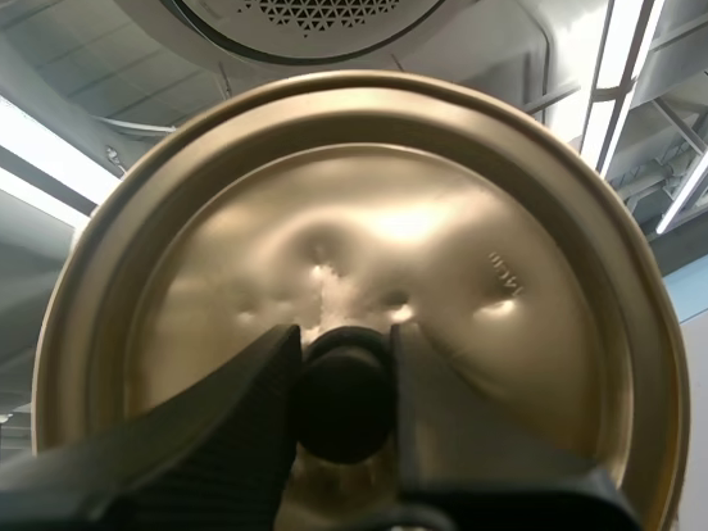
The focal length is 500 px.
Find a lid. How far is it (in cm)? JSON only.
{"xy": [375, 200], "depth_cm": 14.2}
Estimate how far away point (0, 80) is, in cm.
87.3
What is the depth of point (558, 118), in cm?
121.3
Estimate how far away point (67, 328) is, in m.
0.134
